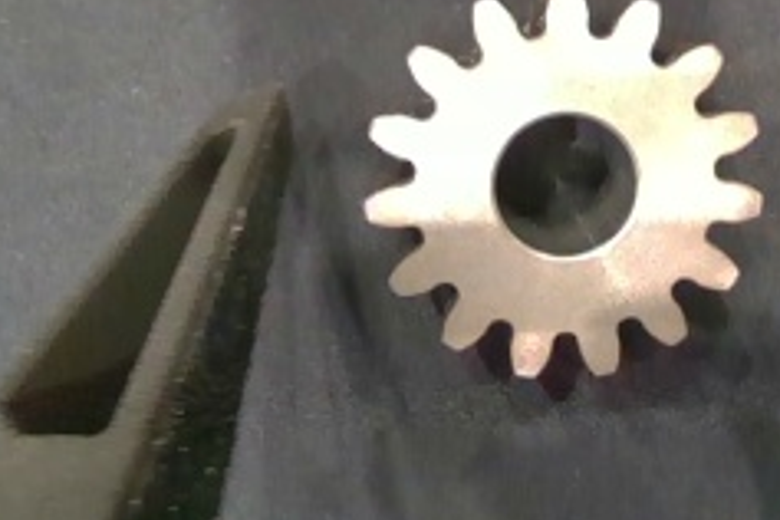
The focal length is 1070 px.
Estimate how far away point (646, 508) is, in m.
0.145
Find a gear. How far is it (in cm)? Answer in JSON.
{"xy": [564, 195], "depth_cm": 13.3}
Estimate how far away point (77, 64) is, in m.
0.130
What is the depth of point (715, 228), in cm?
13.9
